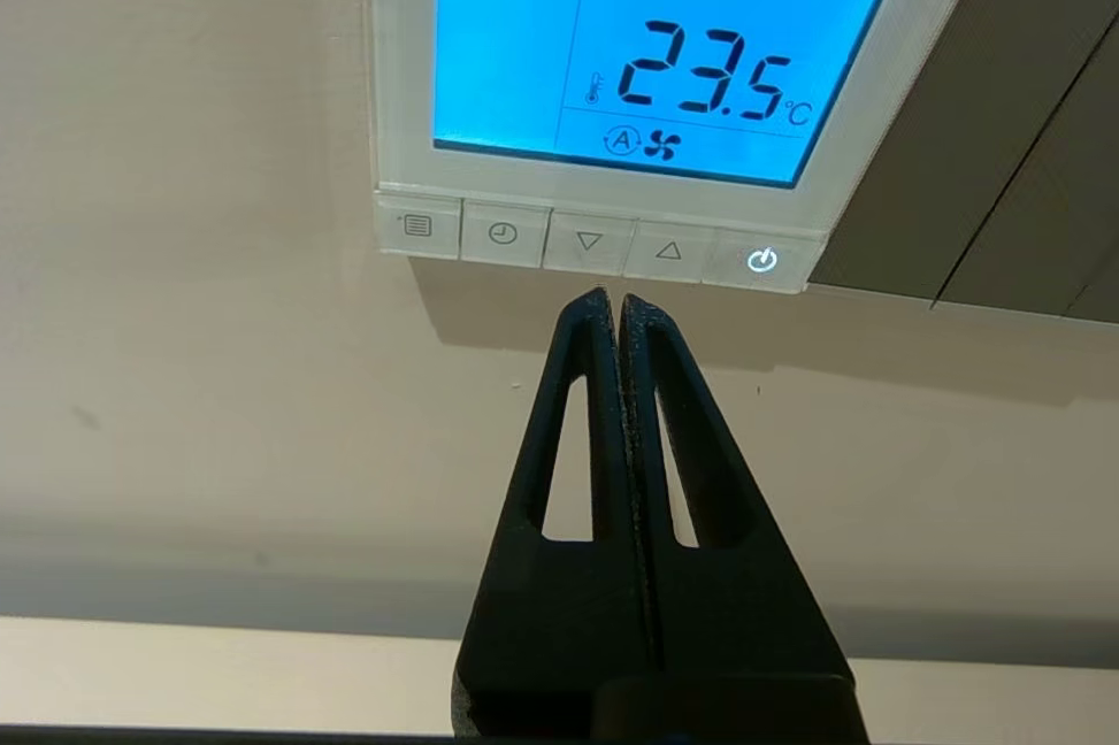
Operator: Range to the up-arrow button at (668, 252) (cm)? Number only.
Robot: 14.7
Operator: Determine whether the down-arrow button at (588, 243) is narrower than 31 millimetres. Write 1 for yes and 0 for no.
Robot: 1
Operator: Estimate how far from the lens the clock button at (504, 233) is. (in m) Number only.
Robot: 0.144
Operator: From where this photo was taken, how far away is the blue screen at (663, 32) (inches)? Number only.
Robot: 4.6
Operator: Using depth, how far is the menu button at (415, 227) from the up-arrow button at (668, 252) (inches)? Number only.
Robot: 1.9
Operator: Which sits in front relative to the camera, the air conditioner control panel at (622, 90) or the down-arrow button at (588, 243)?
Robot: air conditioner control panel
